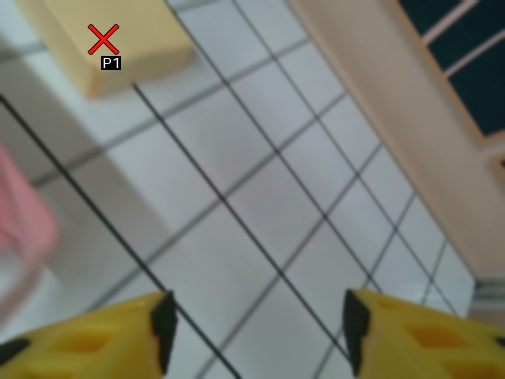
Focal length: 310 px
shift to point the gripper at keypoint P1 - 123 mm to the left / 72 mm up
